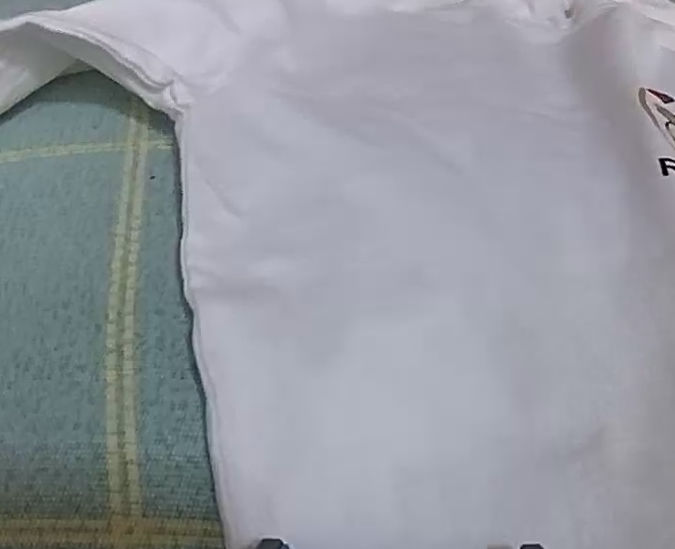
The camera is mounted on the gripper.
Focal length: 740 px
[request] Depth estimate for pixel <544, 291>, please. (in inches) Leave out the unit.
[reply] 8.6
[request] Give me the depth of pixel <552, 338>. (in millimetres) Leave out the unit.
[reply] 203
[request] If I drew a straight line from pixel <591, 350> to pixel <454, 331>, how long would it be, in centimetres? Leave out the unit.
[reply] 4.1
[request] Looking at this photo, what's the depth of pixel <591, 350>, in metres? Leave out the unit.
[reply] 0.202
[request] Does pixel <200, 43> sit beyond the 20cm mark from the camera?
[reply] yes
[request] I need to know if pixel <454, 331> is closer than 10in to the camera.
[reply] yes
